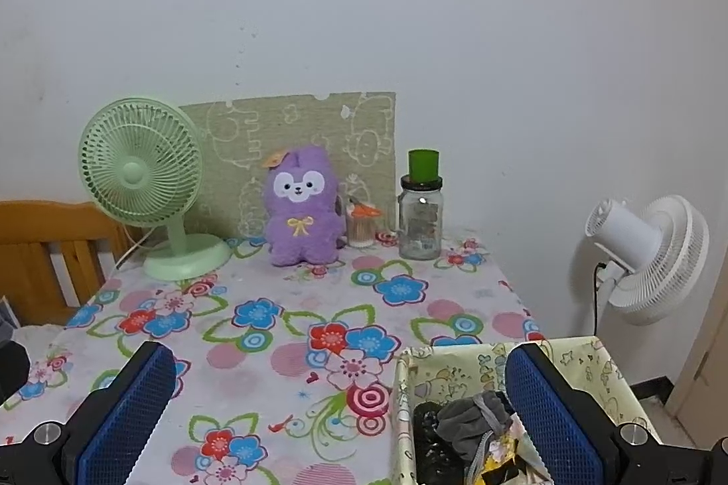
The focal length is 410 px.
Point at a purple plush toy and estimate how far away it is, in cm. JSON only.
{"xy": [301, 208], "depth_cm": 71.7}
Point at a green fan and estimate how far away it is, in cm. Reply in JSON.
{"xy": [144, 182], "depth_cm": 58.1}
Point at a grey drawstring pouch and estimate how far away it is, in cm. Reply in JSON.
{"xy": [472, 418], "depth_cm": 28.9}
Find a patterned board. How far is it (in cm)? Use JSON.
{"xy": [290, 135], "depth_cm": 79.0}
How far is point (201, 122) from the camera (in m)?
0.776
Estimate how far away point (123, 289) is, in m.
0.663
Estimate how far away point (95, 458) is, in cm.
6.3
